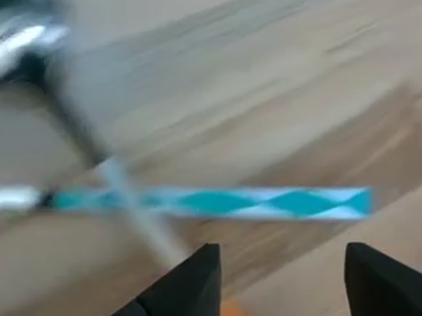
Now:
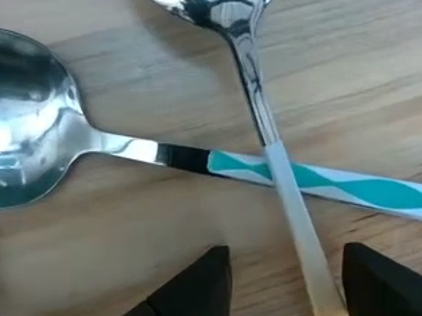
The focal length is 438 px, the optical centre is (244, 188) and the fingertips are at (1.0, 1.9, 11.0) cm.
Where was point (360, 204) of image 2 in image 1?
[196, 214]
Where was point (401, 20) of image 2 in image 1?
[202, 62]
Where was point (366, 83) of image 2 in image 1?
[183, 114]
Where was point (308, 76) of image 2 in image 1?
[133, 116]
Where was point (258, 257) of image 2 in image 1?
[118, 270]
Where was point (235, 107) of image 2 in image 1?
[71, 150]
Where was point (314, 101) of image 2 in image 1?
[142, 136]
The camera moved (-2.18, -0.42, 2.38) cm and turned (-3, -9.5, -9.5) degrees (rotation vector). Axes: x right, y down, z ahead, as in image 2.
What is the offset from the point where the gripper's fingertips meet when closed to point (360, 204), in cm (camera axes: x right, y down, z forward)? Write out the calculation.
In image 1: (196, 214)
Lens distortion: small
Corrected for the turn = (196, 214) rotated by (3, 9.5, 9.5) degrees = (267, 189)
Parallax in x = 267 - 360 = -93 px
Pixels from centre = 267 - 244 = 23 px
Depth = (focal length * move right - pixels from centre * move ahead) / parallax = (438 * (-2.18) - 23 * 2.38) / (-93) = (-954.84 - 54.74) / (-93) = -1009.58 / (-93) = 10.9 cm
Right of the camera = (x - centre x) * depth / focal length = (360 - 244) * 10.9 / 438 = 2.9 cm
Down from the camera = (y - centre y) * depth / focal length = (204 - 188) * 10.9 / 438 = 0.4 cm
Offset = (right, down, depth) - fingertips = (2.9, 0.4, 10.9) - (1.0, 1.9, 11.0) = (1.9, -1.5, -0.1) cm
Between the fingers? maybe
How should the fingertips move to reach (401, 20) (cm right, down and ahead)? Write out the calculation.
In image 1: (202, 62)
Lens distortion: small
Corrected for the turn = (202, 62) rotated by (3, 9.5, 9.5) degrees = (298, 37)
Parallax in x = 298 - 401 = -103 px
Pixels from centre = 298 - 244 = 54 px
Depth = (focal length * move right - pixels from centre * move ahead) / parallax = (438 * (-2.18) - 54 * 2.38) / (-103) = (-954.84 - 128.52) / (-103) = -1083.36 / (-103) = 10.5 cm
Right of the camera = (x - centre x) * depth / focal length = (401 - 244) * 10.5 / 438 = 3.8 cm
Down from the camera = (y - centre y) * depth / focal length = (20 - 188) * 10.5 / 438 = -4.0 cm
Offset = (right, down, depth) - fingertips = (3.8, -4.0, 10.5) - (1.0, 1.9, 11.0) = (2.8, -5.9, -0.5) cm
Between the fingers? no
